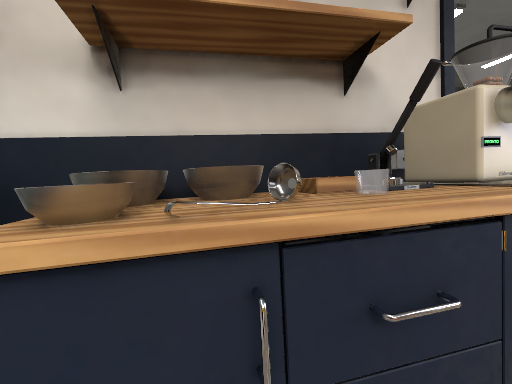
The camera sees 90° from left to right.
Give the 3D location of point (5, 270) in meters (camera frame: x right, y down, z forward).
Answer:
(-0.277, 0.087, 0.282)

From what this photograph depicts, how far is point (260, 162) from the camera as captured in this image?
96.6cm

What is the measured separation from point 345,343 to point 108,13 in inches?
36.82

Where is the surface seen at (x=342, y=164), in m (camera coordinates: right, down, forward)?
(0.356, -0.113, 1.048)

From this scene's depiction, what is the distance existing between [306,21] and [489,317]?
0.850 meters

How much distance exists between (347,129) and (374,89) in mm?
215

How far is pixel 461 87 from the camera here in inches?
214.48

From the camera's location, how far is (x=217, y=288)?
36.4cm

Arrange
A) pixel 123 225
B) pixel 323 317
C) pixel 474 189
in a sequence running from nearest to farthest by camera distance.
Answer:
1. pixel 123 225
2. pixel 323 317
3. pixel 474 189

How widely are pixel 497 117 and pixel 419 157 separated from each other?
0.225 m

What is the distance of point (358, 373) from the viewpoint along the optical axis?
0.426 metres

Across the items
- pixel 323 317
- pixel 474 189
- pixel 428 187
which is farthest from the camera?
pixel 428 187

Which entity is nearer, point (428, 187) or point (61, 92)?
point (428, 187)

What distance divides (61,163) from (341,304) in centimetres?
90.0

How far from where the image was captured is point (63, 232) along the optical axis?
33.0cm

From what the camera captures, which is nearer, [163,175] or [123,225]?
[123,225]

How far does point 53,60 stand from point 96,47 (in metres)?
0.135

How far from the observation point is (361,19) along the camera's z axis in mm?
764

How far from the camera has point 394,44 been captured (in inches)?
43.15

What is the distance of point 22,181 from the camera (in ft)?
2.592

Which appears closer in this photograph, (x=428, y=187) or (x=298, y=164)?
(x=428, y=187)

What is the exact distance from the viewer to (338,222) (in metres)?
0.377

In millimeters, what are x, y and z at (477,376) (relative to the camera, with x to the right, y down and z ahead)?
(425, 354, 490)
